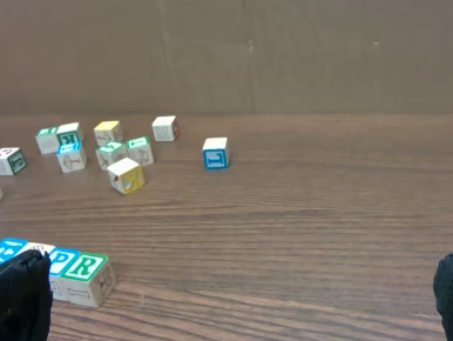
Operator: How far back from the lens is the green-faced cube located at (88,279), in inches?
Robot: 12.0 inches
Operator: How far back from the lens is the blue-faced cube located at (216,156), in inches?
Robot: 19.3 inches
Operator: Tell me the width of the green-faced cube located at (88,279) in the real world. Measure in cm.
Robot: 4.7 centimetres
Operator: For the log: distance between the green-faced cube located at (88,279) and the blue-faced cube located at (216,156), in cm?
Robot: 22.2 centimetres
